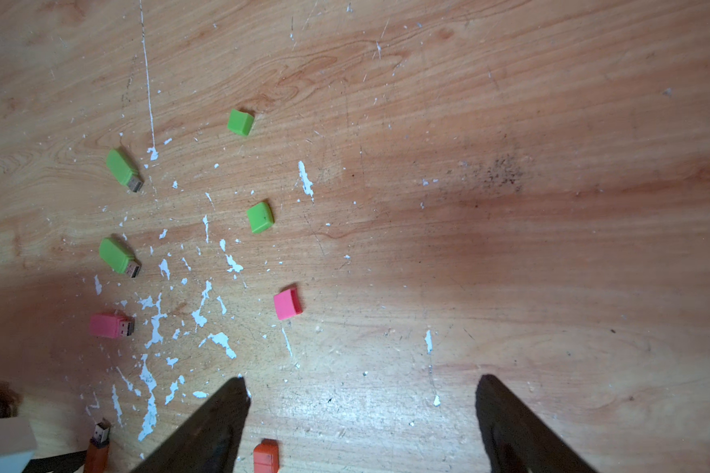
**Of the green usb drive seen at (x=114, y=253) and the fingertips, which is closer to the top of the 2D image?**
The green usb drive seen at (x=114, y=253).

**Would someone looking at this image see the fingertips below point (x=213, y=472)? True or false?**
False.

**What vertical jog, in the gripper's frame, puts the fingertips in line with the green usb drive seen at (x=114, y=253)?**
Down by 4.4 centimetres.

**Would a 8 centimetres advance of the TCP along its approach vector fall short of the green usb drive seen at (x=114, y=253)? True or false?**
True.

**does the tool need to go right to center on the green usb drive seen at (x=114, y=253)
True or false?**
False.

